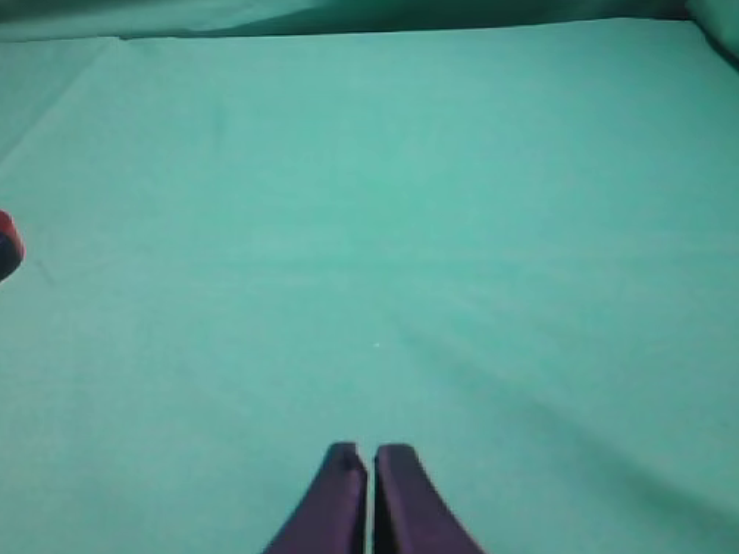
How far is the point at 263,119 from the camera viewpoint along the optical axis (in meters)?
0.54

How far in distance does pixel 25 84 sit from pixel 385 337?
457 millimetres

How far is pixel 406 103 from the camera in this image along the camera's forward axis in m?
0.54

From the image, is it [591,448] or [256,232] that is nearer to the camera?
[591,448]

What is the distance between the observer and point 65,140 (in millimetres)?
531

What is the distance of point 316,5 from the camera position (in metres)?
0.68

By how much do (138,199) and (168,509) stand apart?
23.9cm

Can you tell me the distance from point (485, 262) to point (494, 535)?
0.16 meters

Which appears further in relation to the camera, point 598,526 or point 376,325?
point 376,325

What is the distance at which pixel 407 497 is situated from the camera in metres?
0.09

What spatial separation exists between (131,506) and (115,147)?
315 millimetres

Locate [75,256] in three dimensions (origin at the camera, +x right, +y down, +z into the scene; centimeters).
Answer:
(-16.5, -1.2, 40.7)

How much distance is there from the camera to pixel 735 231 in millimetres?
395

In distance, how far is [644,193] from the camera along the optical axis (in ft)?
1.41

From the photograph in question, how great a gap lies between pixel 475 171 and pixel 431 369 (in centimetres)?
18.0

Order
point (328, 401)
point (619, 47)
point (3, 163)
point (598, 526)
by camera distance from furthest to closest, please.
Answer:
point (619, 47)
point (3, 163)
point (328, 401)
point (598, 526)

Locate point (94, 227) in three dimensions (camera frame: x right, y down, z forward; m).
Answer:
(-0.163, -0.030, 0.431)

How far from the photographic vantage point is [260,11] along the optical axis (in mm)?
687

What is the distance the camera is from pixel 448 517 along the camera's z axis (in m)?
0.09

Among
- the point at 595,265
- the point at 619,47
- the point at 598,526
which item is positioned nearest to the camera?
the point at 598,526

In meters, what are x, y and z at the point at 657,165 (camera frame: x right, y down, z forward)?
(0.180, -0.070, 0.453)

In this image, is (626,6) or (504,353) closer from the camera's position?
(504,353)

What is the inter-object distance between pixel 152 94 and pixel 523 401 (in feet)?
1.38
